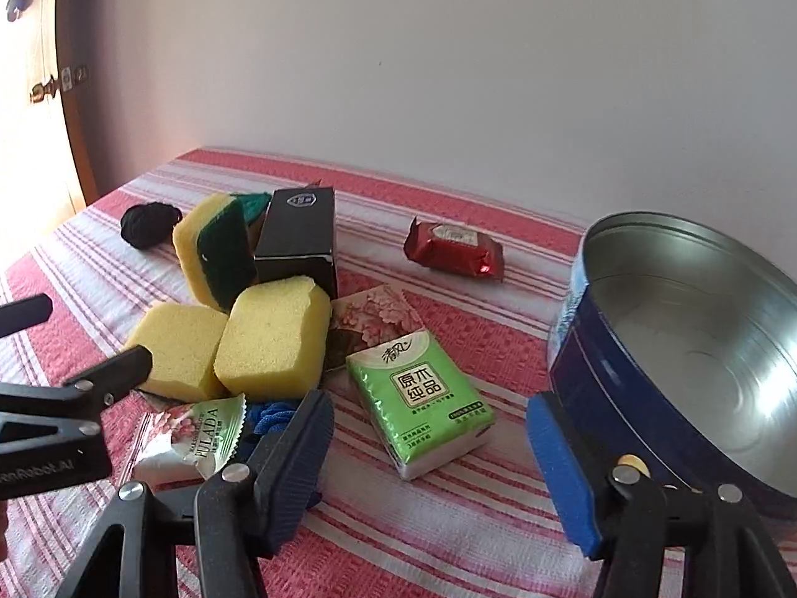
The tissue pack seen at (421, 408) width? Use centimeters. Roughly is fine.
Just about 5 centimeters.
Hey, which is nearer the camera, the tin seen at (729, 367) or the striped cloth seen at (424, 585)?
Closer: the striped cloth
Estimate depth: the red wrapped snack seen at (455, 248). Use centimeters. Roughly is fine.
It's roughly 26 centimeters from the lens.
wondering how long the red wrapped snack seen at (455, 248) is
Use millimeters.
I make the red wrapped snack seen at (455, 248) about 73 millimeters.
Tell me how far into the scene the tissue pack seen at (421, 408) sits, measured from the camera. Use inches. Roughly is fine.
Somewhere near 6 inches.
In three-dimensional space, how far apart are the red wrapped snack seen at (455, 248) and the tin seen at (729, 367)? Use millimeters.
231 millimeters or so.
